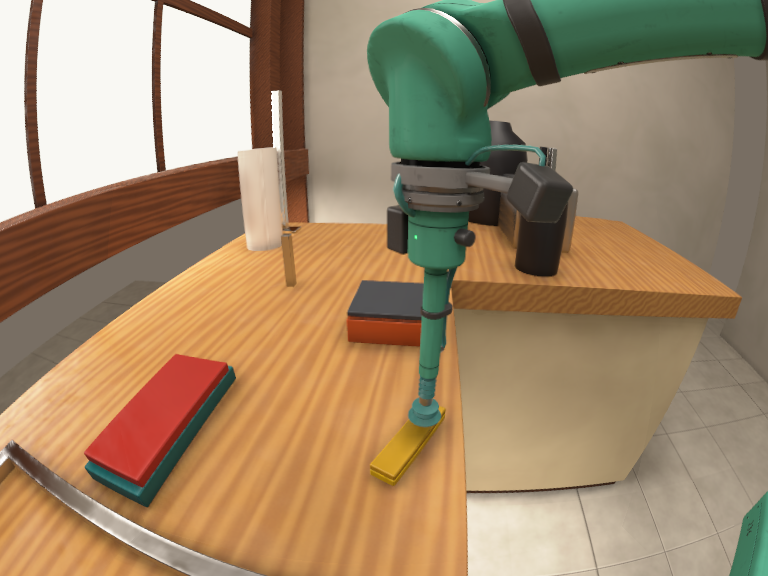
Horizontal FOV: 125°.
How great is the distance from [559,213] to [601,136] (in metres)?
1.833

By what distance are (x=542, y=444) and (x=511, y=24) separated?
118.4cm

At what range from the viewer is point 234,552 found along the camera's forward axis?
21.8 cm

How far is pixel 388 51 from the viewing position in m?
0.190

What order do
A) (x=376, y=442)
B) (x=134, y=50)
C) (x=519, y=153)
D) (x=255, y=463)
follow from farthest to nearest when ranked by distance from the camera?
1. (x=519, y=153)
2. (x=134, y=50)
3. (x=376, y=442)
4. (x=255, y=463)

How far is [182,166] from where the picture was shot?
105.1 cm

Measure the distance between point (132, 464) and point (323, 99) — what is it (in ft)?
5.785

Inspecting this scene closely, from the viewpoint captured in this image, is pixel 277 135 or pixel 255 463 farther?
pixel 277 135

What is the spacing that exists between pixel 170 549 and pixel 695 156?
2522 mm

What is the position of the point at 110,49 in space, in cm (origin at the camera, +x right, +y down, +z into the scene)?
(-75.0, -65.4, 59.9)

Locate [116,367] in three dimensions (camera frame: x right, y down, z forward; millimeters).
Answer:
(-421, 125, 433)

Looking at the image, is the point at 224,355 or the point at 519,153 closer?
the point at 224,355

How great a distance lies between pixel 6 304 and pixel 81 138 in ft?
1.734

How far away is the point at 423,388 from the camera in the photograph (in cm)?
31.0

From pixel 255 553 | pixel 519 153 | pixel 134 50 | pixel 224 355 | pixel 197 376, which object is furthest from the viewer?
pixel 519 153

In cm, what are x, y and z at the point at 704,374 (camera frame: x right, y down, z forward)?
(218.4, 59.0, 164.7)

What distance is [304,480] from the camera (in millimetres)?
298

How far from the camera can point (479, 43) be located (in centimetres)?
17.1

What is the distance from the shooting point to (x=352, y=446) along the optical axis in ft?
1.120

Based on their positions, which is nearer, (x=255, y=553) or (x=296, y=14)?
(x=255, y=553)

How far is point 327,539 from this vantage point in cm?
24.1

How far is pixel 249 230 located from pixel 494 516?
1.289 metres

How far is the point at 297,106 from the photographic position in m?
1.602
